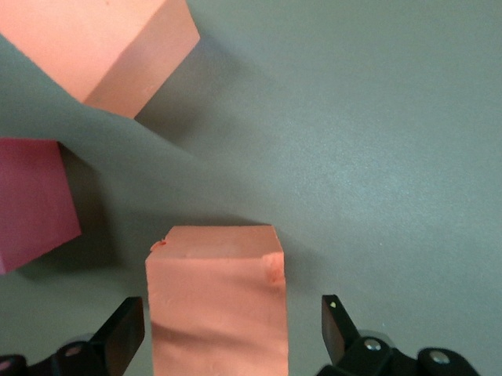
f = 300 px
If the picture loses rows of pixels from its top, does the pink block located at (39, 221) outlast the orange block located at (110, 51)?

yes

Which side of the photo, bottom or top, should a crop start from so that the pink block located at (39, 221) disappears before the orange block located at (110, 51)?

bottom

